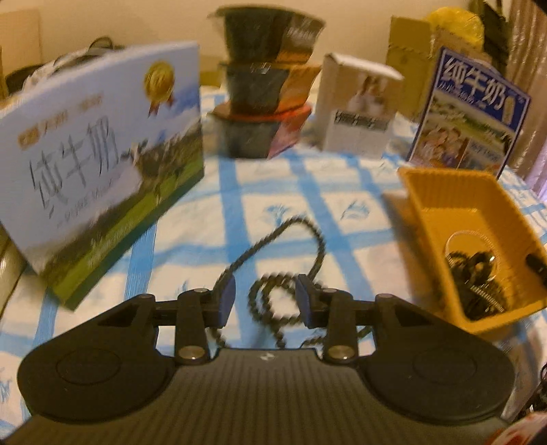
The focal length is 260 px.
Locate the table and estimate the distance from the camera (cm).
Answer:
(342, 178), 42.0 cm

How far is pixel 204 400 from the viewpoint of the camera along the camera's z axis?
1.69 inches

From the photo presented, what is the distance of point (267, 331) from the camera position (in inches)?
8.48

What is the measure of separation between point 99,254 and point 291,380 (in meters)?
0.252

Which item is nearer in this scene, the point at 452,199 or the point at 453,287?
the point at 453,287

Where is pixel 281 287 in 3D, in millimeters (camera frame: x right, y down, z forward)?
(16, 72, 253)

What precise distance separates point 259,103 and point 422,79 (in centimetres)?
72.8

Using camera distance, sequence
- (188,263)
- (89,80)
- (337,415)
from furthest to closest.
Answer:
(188,263) → (89,80) → (337,415)

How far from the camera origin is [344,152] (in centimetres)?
48.2

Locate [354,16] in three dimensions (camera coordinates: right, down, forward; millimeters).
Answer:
(438, -991, 914)

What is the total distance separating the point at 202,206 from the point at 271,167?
0.145m

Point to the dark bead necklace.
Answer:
(285, 277)

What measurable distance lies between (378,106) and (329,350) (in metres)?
0.469

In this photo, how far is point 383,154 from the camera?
0.514 metres

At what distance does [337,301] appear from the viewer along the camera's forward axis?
9.1cm

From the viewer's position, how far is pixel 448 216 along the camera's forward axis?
0.351 m

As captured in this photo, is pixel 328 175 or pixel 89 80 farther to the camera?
pixel 328 175

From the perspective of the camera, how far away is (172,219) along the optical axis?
0.312m

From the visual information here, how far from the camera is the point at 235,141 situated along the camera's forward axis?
0.411 m
